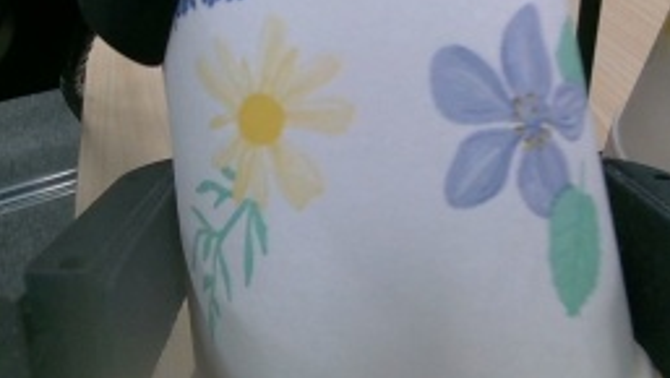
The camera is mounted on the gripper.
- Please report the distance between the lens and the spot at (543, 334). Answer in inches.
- Estimated at 2.7 inches.
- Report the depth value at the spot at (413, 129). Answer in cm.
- That's 6.0 centimetres.
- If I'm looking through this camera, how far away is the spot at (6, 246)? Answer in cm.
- I'd say 117.5 centimetres.
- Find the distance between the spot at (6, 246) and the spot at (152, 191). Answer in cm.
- Best guess: 127.7 centimetres.
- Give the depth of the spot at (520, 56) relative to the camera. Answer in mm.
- Somewhere near 62 millimetres.
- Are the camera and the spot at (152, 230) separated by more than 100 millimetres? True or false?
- false
